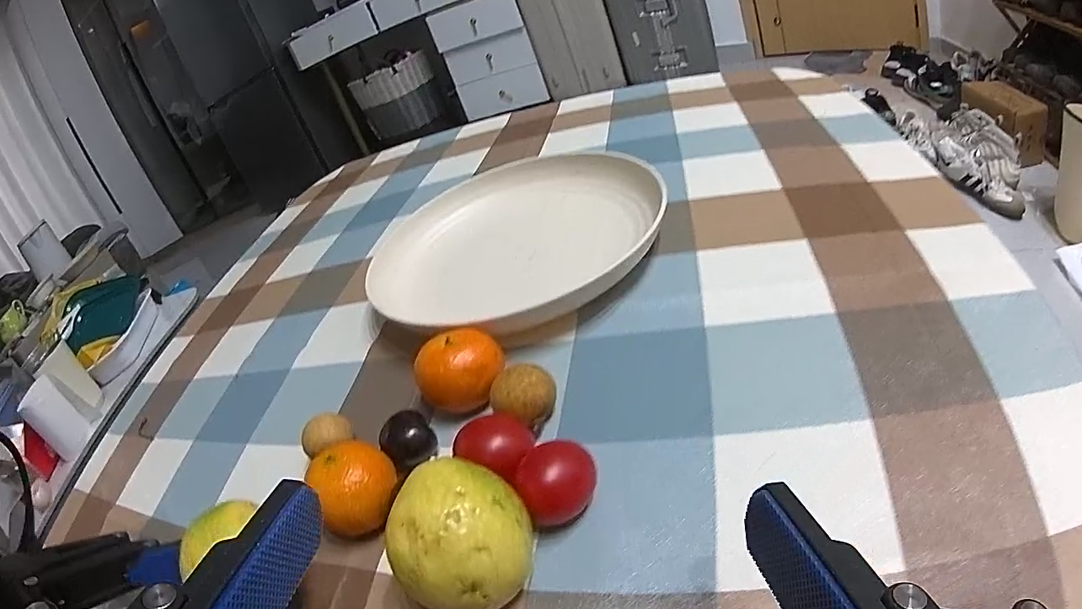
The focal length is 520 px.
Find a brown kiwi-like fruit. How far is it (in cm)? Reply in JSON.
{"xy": [525, 390], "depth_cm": 20.8}
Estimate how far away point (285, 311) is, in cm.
39.7
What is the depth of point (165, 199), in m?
2.723
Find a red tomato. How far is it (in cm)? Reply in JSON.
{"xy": [553, 481], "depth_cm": 16.9}
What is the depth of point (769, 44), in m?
2.011
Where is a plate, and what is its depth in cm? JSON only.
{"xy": [520, 245], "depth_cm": 34.1}
